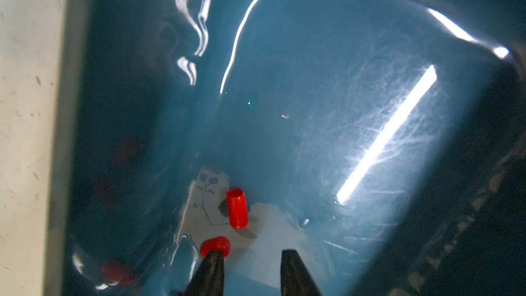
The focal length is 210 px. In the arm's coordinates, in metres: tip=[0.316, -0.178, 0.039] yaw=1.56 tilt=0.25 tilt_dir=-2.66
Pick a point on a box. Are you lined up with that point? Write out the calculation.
Box: pixel (310, 90)
Spot straight below the gripper: (257, 222)
Offset right in the image ≈ 0.025 m
Offset up in the image ≈ 0.070 m
Image right, in the arm's axes = (cos(yaw), sin(yaw)) = (cos(1.56), sin(1.56)) = (0.011, 1.000)
Image up, in the arm's axes = (-sin(yaw), cos(yaw)) = (-1.000, 0.011)
Move = offset right * image right + offset up * image up = 0.025 * (0.011, 1.000) + 0.070 * (-1.000, 0.011) = (-0.070, 0.026) m
Goal = tip + move = (0.316, -0.178) + (-0.070, 0.026) = (0.246, -0.152) m
Length of the move = sqrt((-0.070)^2 + 0.026^2) = 0.075 m
Lined up (within 0.02 m)? 0.075 >= 0.02, so no
